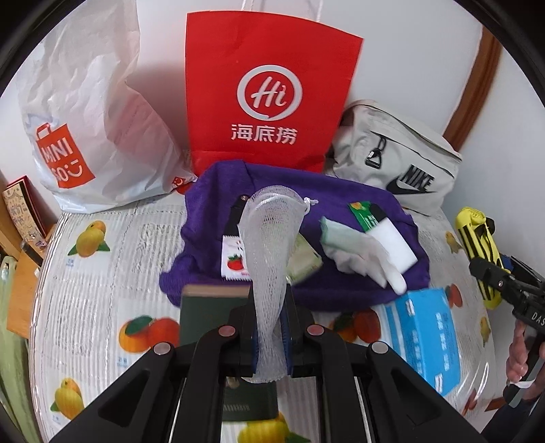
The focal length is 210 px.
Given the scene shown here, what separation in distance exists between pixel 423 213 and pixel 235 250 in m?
0.43

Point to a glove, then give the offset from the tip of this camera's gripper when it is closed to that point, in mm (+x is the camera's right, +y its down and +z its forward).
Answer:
(364, 256), offset (120, -10, 113)

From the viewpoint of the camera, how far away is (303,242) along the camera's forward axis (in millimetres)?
256

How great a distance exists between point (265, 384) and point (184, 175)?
32.0cm

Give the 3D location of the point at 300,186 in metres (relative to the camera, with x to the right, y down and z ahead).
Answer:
(0.053, -0.084, 0.341)

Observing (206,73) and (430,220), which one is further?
(430,220)

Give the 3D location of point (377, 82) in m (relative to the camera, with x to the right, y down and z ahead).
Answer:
(0.240, -0.339, 0.321)

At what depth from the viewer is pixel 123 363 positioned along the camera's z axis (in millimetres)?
159

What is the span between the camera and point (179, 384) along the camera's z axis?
0.06 m

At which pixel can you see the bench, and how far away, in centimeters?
[102, 272], 21.1 centimeters

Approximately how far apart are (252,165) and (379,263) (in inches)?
9.17

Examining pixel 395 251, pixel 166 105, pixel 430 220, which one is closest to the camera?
pixel 395 251

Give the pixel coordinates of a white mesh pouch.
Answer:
(270, 245)

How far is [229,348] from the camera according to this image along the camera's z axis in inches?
2.88

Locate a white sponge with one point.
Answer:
[392, 253]

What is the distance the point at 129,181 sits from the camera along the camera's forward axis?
0.23m

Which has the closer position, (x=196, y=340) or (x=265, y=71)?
(x=196, y=340)

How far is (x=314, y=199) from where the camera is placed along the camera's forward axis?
339 millimetres

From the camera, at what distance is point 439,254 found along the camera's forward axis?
0.33m

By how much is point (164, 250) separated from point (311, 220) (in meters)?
0.22

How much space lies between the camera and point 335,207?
0.34 meters
